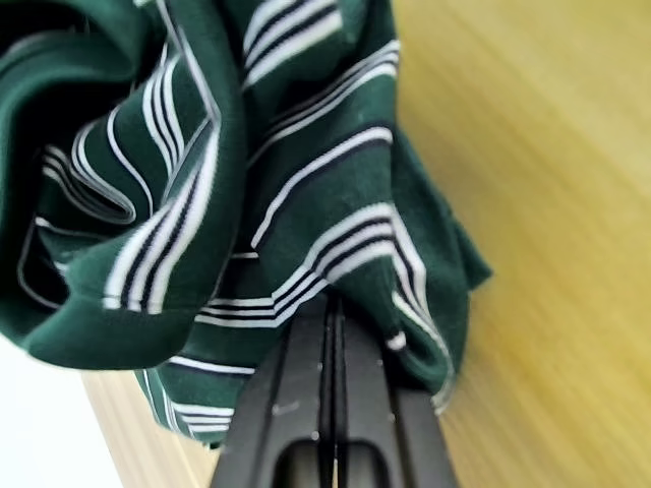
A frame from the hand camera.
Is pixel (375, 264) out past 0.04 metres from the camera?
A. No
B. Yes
B. Yes
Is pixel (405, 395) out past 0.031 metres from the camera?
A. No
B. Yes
B. Yes
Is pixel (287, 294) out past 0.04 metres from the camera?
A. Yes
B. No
A. Yes
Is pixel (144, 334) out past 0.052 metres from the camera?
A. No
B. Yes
B. Yes
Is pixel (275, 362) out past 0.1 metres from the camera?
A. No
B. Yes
A. No
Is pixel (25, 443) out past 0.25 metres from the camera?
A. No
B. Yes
B. Yes
